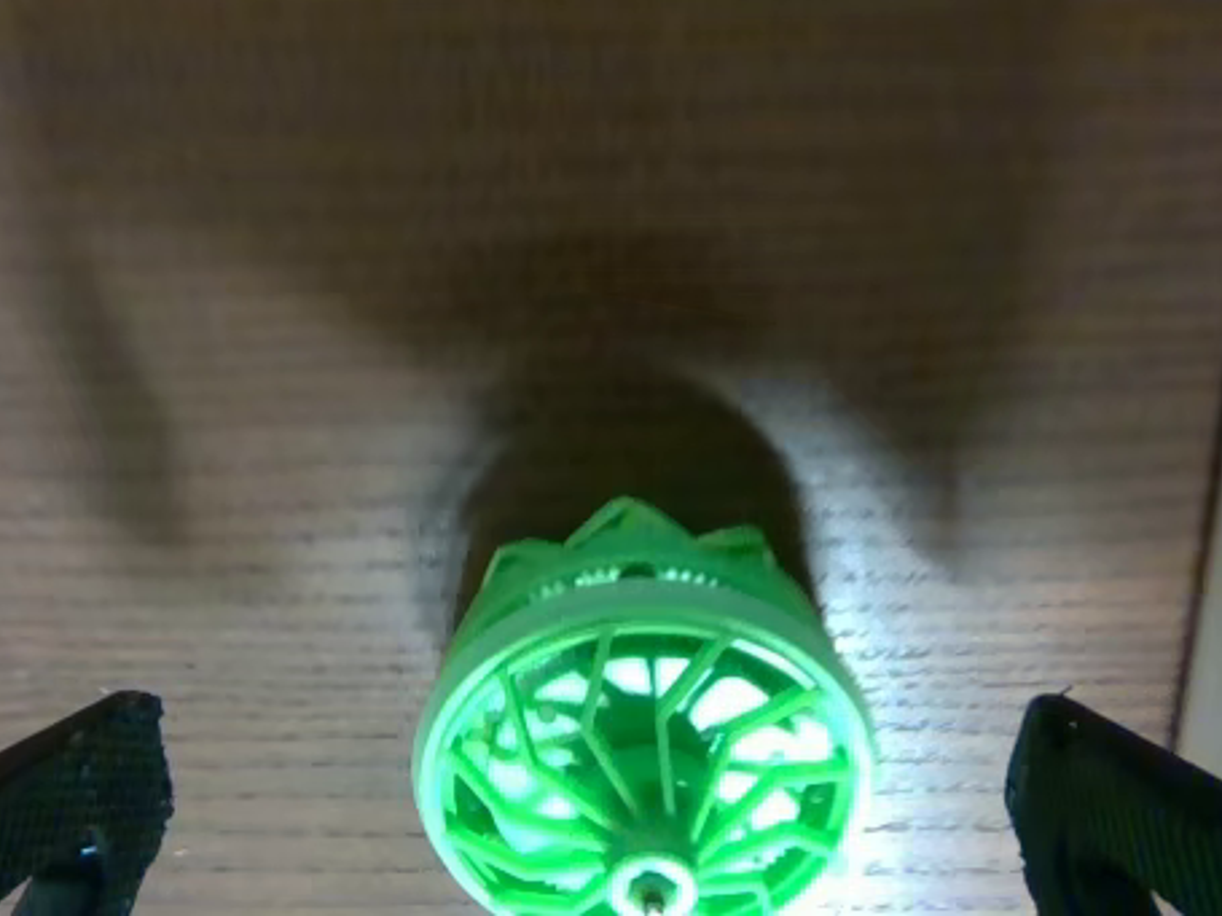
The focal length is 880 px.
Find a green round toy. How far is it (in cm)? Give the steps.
Pixel: (643, 742)
Edge pixels: (428, 707), (863, 707)
Size in the image = 863 - 428 = 435 px
Real size ≈ 4.5 cm
Distance from the camera = focal length × real size / size in the image = 880 × 4.5 / 435 = 9.1 cm
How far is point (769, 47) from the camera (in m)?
0.089
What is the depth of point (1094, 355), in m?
0.100
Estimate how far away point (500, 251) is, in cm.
9.7
